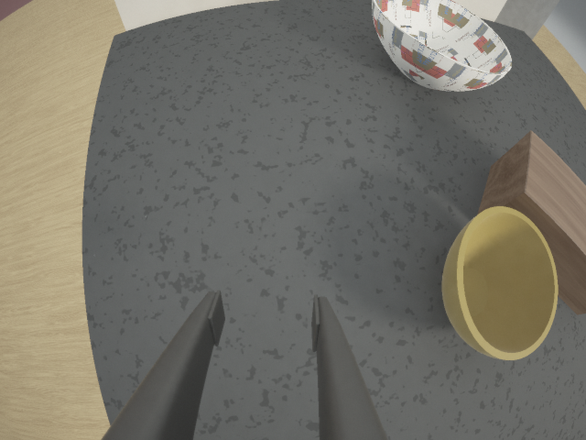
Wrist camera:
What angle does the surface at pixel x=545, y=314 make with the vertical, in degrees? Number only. 6
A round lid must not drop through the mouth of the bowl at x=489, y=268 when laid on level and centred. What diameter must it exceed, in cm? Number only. 9.4
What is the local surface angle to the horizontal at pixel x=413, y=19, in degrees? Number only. 55
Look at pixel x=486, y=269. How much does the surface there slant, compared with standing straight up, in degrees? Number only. 46
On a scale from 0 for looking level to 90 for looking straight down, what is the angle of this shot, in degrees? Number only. 69
